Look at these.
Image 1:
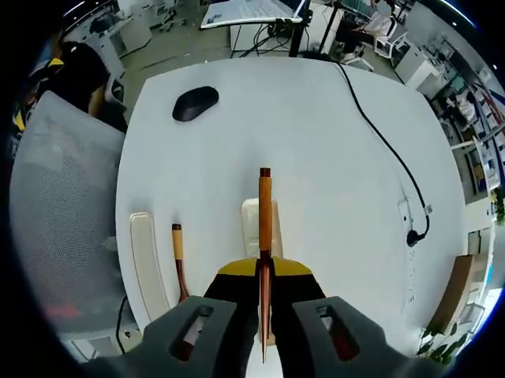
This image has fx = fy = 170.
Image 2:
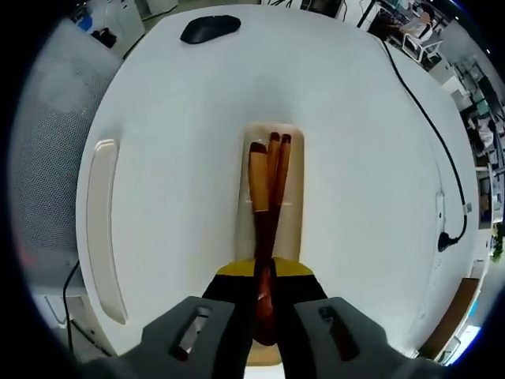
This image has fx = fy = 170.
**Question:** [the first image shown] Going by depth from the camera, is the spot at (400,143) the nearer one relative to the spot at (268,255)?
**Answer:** nope

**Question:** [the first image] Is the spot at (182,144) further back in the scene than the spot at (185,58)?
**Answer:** nope

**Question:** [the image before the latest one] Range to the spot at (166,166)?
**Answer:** ~268mm

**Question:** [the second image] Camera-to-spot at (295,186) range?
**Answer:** ~135mm

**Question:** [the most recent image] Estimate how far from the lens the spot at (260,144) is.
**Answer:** ~137mm

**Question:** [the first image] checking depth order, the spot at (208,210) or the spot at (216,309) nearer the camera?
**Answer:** the spot at (216,309)

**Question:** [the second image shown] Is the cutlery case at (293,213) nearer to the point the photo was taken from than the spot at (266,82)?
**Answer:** yep

